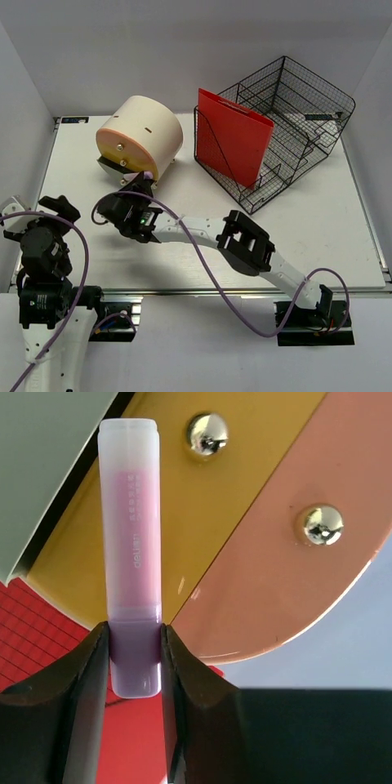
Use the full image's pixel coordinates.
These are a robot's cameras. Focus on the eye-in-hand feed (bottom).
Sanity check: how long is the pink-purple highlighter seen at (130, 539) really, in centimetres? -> It's 11.2 centimetres long.
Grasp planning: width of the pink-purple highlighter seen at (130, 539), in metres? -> 0.022 metres or so.
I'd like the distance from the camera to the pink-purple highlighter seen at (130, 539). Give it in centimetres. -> About 12.5 centimetres.
